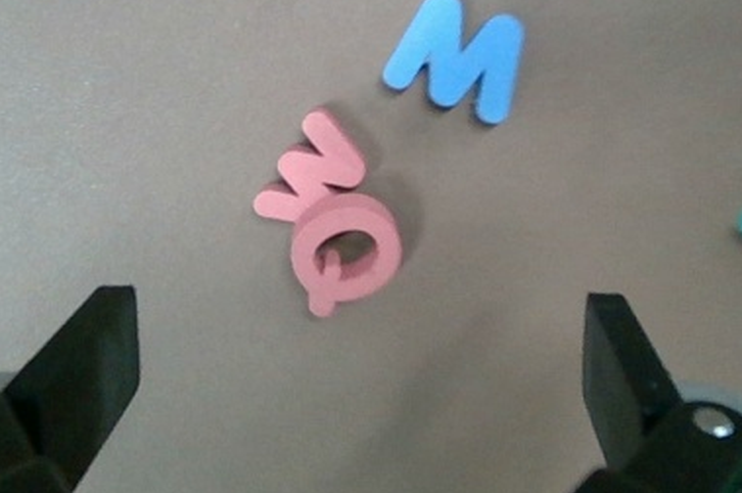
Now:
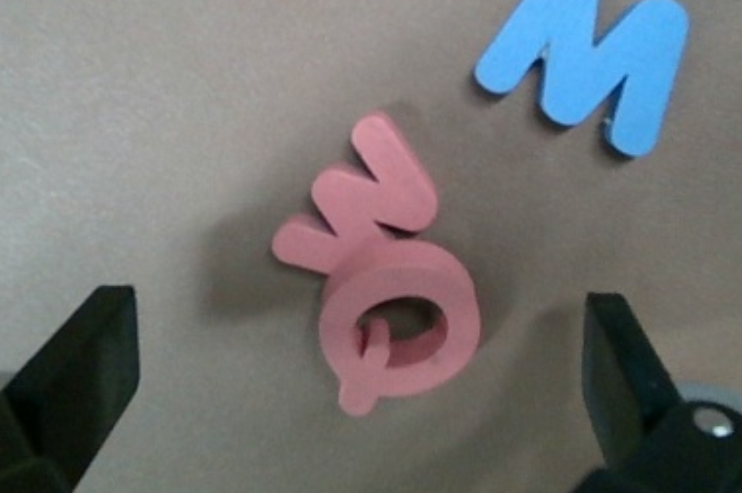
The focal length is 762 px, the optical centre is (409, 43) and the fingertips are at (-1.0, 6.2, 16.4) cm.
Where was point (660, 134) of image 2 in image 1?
[511, 107]
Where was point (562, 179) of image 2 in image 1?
[449, 143]
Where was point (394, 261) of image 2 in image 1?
[339, 208]
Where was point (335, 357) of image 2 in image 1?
[304, 277]
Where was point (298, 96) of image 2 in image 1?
[263, 102]
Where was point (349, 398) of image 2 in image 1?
[316, 304]
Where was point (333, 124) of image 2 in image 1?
[289, 119]
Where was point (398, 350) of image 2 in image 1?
[347, 268]
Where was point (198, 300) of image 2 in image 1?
[204, 249]
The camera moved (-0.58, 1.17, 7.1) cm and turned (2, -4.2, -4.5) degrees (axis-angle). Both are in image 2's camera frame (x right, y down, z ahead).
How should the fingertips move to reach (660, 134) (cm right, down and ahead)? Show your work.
Same point in image 1: (511, 107)
Lens distortion: small
Corrected for the turn = (511, 107) rotated by (-2, 4.2, 4.5) degrees = (562, 145)
Parallax in x = 562 − 660 = -98 px
Pixels from centre = 562 − 409 = 153 px
Depth = (focal length × move right − pixels from centre × move ahead) ÷ parallax = (762 × (-0.58) − 153 × 7.1) ÷ (-98) = (-441.96 − 1086.3) ÷ (-98) = -1528.26 ÷ (-98) = 15.6 cm
Right of the camera = (x − centre x) × depth ÷ focal length = (660 − 409) × 15.6 ÷ 762 = 5.1 cm
Down from the camera = (y − centre y) × depth ÷ focal length = (134 − 43) × 15.6 ÷ 762 = 1.9 cm
From the fingertips = (right, down, depth) − fingertips = (5.1, 1.9, 15.6) − (-1.0, 6.2, 16.4) = (6.1, -4.3, -0.8) cm
Would the fingertips close on that exact spot? no
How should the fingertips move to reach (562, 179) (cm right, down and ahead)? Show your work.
Same point in image 1: (449, 143)
Lens distortion: small
Corrected for the turn = (449, 143) rotated by (-2, 4.2, 4.5) degrees = (496, 176)
Parallax in x = 496 − 562 = -66 px
Pixels from centre = 496 − 409 = 87 px
Depth = (focal length × move right − pixels from centre × move ahead) ÷ parallax = (762 × (-0.58) − 87 × 7.1) ÷ (-66) = (-441.96 − 617.7) ÷ (-66) = -1059.66 ÷ (-66) = 16.1 cm
Right of the camera = (x − centre x) × depth ÷ focal length = (562 − 409) × 16.1 ÷ 762 = 3.2 cm
Down from the camera = (y − centre y) × depth ÷ focal length = (179 − 43) × 16.1 ÷ 762 = 2.9 cm
From the fingertips = (right, down, depth) − fingertips = (3.2, 2.9, 16.1) − (-1.0, 6.2, 16.4) = (4.2, -3.3, -0.3) cm
Would the fingertips close on that exact spot? no
